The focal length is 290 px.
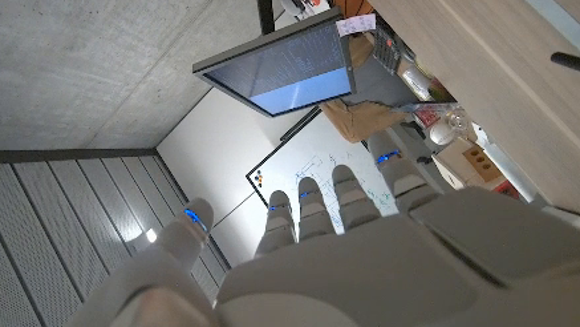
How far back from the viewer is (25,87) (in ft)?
3.828

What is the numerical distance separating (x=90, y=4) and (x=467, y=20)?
1.372m

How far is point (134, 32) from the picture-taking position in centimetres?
139.9

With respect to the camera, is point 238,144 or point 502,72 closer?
point 502,72

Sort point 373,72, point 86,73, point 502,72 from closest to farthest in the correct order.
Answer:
point 502,72 < point 86,73 < point 373,72

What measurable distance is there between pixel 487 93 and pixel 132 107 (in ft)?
6.547

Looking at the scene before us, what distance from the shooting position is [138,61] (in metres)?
1.584

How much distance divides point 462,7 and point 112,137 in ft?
7.269

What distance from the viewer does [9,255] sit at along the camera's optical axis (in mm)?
1143

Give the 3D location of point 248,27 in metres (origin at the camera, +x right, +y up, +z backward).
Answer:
(-0.318, 0.927, -2.148)

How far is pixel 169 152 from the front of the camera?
2557 mm

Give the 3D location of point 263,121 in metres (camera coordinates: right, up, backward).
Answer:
(-0.230, 0.311, -2.364)

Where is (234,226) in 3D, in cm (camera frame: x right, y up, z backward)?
(-49.3, -49.7, -248.2)

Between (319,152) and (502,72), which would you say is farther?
(319,152)

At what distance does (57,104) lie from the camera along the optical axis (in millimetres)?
1378

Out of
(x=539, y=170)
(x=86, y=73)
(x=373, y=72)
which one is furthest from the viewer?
(x=373, y=72)

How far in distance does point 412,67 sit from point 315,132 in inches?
45.14

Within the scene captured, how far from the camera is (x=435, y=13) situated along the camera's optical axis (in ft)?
1.234

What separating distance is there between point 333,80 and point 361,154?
3.511 feet

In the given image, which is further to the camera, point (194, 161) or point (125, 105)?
point (194, 161)

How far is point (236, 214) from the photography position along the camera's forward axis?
2467 mm

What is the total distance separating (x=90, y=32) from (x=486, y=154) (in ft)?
5.233

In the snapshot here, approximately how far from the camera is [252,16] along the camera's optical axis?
6.850ft
